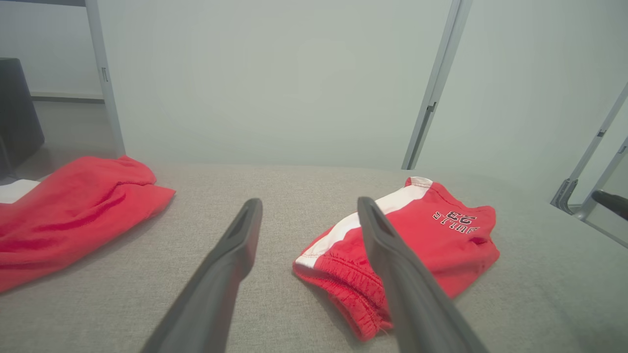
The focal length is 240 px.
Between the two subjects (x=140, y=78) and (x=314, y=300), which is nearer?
(x=314, y=300)

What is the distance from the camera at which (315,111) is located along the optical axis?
76.5 cm

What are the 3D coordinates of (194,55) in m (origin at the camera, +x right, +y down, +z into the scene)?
(-0.313, -0.342, 0.627)

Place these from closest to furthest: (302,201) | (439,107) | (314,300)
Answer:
(314,300)
(302,201)
(439,107)

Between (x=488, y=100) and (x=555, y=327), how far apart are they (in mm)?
864

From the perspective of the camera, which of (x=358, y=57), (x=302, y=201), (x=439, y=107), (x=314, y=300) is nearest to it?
(x=314, y=300)

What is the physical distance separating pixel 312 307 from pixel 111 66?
0.765 metres

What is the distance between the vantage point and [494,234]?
364mm

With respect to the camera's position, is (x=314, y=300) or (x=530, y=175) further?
(x=530, y=175)

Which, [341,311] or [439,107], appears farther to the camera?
[439,107]

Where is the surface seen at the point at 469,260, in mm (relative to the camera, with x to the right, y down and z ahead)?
(159, 76, 242)

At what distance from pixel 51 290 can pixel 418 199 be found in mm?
450

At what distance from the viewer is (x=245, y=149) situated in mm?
779

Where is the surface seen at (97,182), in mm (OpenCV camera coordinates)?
(-245, -3, 267)

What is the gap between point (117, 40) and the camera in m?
0.577

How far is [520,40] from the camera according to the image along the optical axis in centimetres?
77.1

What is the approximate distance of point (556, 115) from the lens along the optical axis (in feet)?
3.111

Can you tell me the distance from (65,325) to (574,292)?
53.4 cm

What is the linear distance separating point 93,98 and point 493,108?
285.0 cm

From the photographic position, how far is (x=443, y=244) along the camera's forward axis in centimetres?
26.3

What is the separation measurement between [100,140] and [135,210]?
1644mm

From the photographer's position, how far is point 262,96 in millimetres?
712

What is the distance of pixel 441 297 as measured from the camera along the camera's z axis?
6.1cm
